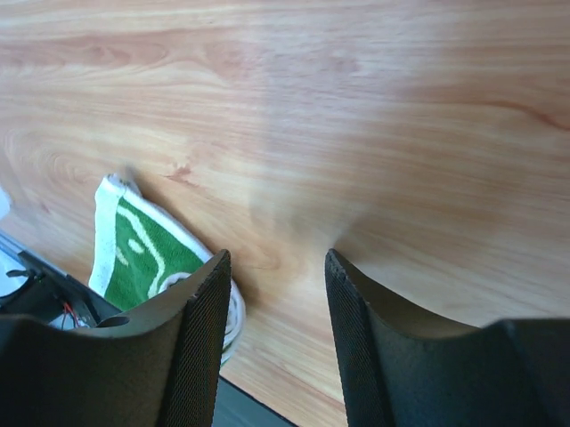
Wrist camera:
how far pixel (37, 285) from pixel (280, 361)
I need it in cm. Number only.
40.9
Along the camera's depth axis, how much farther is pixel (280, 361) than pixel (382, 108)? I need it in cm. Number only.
11.9
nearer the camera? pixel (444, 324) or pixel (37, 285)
pixel (444, 324)
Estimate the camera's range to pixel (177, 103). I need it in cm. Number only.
15.7
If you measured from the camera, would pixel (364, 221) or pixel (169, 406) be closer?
pixel (169, 406)
